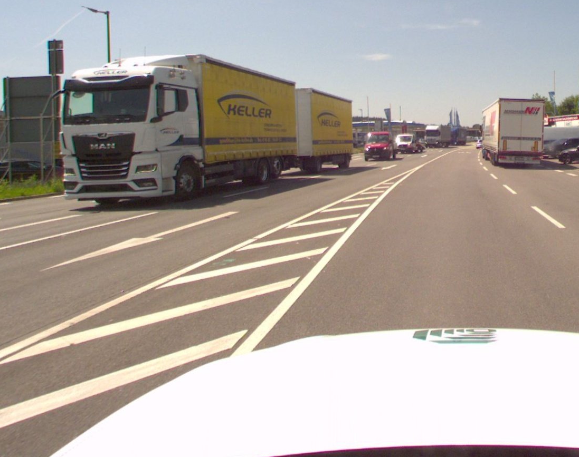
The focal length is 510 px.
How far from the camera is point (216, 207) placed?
13826 millimetres

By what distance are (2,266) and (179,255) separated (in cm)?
224

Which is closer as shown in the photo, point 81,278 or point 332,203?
point 81,278

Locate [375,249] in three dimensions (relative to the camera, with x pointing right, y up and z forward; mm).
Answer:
(1236, -319, 7589)

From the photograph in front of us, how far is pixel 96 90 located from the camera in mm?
14163

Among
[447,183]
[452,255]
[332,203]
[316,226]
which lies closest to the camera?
[452,255]

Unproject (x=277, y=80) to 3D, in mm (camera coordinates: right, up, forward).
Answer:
(-474, 5596, 20198)

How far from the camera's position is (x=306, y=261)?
7.23 meters

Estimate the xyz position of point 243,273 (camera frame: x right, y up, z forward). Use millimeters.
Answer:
(-471, -503, 6720)

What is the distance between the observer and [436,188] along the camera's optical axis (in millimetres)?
16308

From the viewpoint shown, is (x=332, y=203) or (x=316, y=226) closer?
(x=316, y=226)

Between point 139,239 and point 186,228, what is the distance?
1.02 meters

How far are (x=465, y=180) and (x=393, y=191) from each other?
5.23 metres

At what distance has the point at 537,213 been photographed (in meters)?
10.1

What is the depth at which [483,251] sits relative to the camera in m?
6.99

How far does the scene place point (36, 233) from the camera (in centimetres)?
1161

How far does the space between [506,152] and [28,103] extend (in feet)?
69.4

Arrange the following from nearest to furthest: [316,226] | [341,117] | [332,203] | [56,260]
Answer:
[56,260] → [316,226] → [332,203] → [341,117]

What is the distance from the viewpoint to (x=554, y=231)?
26.0 feet

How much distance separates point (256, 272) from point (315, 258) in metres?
0.98

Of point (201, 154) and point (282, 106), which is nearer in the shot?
point (201, 154)

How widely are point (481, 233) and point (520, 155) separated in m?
23.9

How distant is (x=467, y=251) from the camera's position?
7.08 metres
